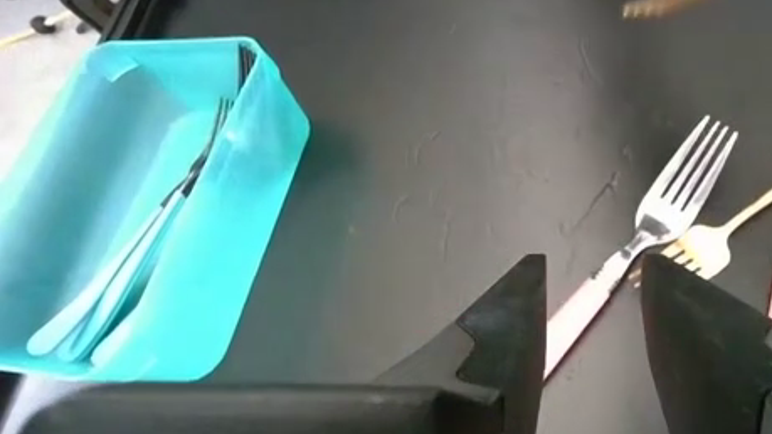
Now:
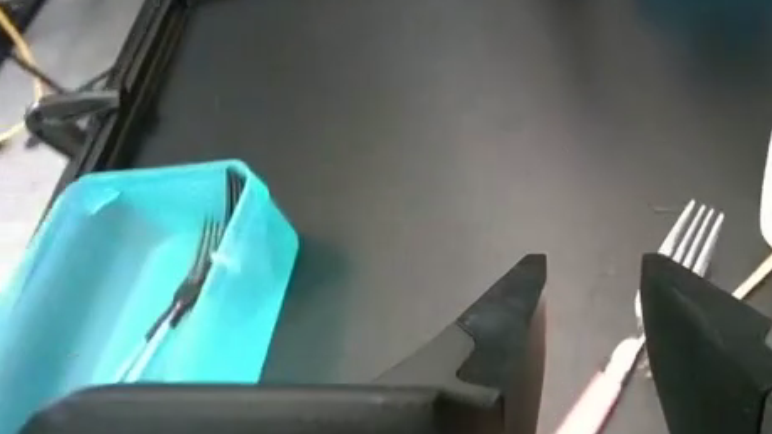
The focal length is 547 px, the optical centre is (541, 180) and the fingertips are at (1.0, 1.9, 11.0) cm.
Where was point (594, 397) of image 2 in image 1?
[583, 300]
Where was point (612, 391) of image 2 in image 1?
[600, 297]
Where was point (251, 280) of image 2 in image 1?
[260, 162]
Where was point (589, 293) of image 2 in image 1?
[589, 202]
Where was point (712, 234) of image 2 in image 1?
[721, 155]
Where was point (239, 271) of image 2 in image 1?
[246, 149]
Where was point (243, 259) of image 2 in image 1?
[250, 137]
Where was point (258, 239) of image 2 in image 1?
[267, 121]
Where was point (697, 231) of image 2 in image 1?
[706, 152]
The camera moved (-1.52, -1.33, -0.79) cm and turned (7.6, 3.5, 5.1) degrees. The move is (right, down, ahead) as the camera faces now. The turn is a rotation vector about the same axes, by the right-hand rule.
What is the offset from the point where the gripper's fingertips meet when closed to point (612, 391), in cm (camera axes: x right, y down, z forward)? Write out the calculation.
Same point in image 1: (600, 297)
Lens distortion: small
Corrected for the turn = (600, 297) rotated by (-7.6, -3.5, -5.1) degrees = (582, 370)
Shift in x = 582 - 612 = -30 px
Pixels from centre = 582 - 541 = 41 px
Depth = (focal length · move right - pixels from centre · move ahead) / shift = (547 · (-1.52) - 41 · (-0.79)) / (-30) = (-831.44 - (-32.39)) / (-30) = -799.05 / (-30) = 26.6 cm
Right of the camera = (x - centre x) · depth / focal length = (612 - 541) · 26.6 / 547 = 3.5 cm
Down from the camera = (y - centre y) · depth / focal length = (391 - 180) · 26.6 / 547 = 10.3 cm
From the fingertips = (right, down, depth) - fingertips = (3.5, 10.3, 26.6) - (1.0, 1.9, 11.0) = (2.5, 8.4, 15.6) cm
Would closing now pinch that exact spot? no
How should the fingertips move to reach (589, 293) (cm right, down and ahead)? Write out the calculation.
Same point in image 1: (589, 202)
Lens distortion: small
Corrected for the turn = (589, 202) rotated by (-7.6, -3.5, -5.1) degrees = (561, 272)
Shift in x = 561 - 589 = -28 px
Pixels from centre = 561 - 541 = 20 px
Depth = (focal length · move right - pixels from centre · move ahead) / shift = (547 · (-1.52) - 20 · (-0.79)) / (-28) = (-831.44 - (-15.8)) / (-28) = -815.64 / (-28) = 29.1 cm
Right of the camera = (x - centre x) · depth / focal length = (589 - 541) · 29.1 / 547 = 2.6 cm
Down from the camera = (y - centre y) · depth / focal length = (293 - 180) · 29.1 / 547 = 6.0 cm
From the fingertips = (right, down, depth) - fingertips = (2.6, 6.0, 29.1) - (1.0, 1.9, 11.0) = (1.6, 4.1, 18.1) cm
Would closing now pinch that exact spot? no
